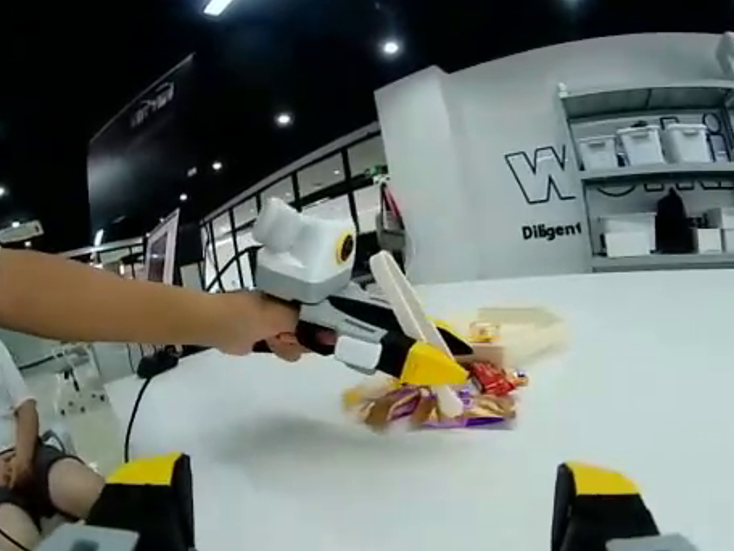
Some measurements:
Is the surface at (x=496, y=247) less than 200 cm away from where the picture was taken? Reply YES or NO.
NO

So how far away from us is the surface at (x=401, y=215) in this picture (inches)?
Somewhere near 115.2 in.

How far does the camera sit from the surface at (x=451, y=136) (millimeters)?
The surface at (x=451, y=136) sits about 2544 mm away.

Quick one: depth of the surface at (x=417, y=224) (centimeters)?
About 285.5 cm.

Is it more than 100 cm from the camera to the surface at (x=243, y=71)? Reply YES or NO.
YES

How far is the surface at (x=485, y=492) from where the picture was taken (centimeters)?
About 16.2 cm from the camera.

